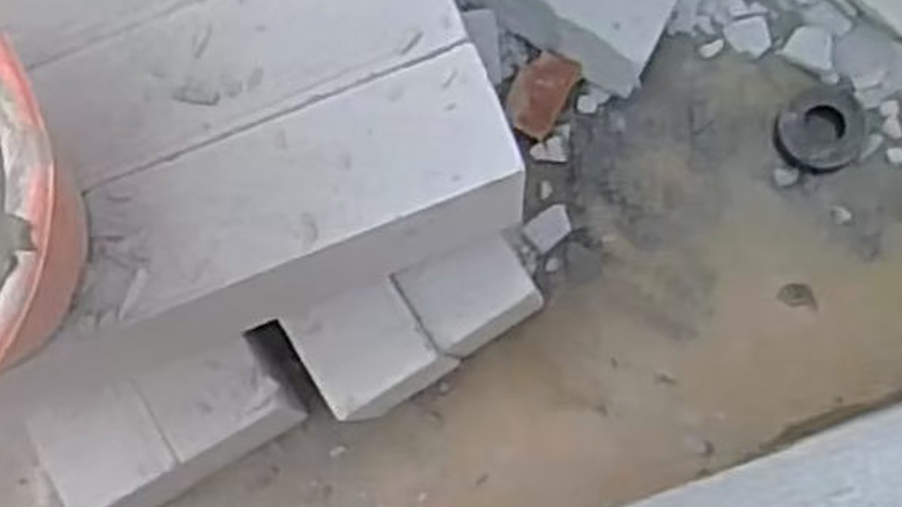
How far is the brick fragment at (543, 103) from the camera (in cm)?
117.3
